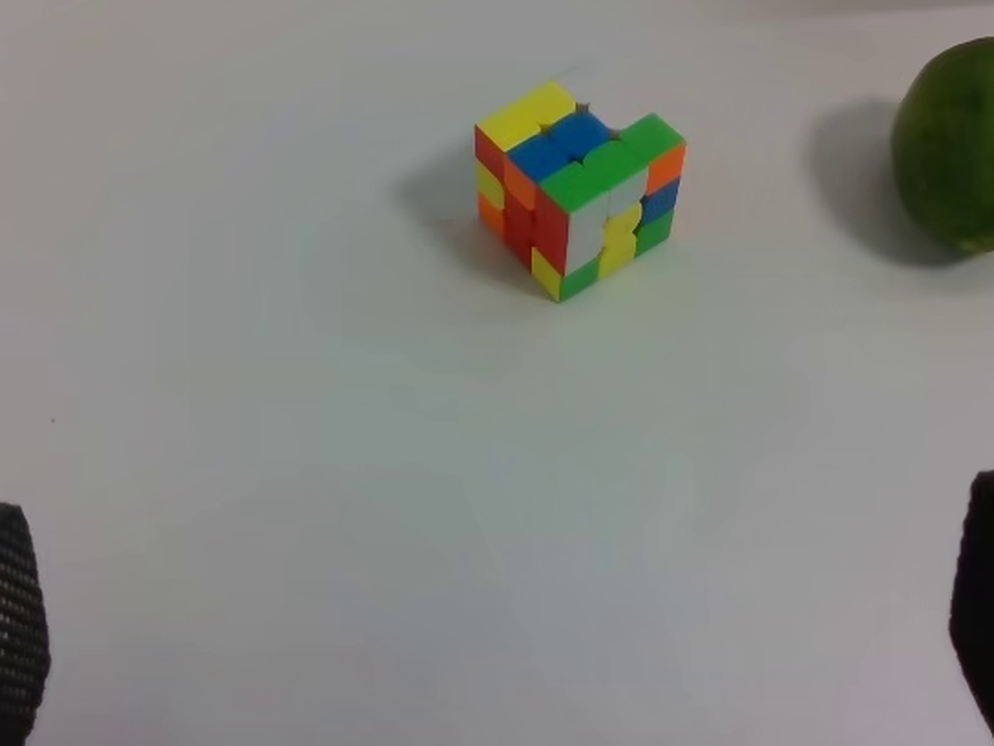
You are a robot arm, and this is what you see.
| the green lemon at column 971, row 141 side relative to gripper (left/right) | right |
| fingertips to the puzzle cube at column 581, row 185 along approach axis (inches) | 7.8 |
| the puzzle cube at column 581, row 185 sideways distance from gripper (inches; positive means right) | +1.2 |
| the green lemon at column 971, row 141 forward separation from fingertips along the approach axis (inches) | 8.2 |
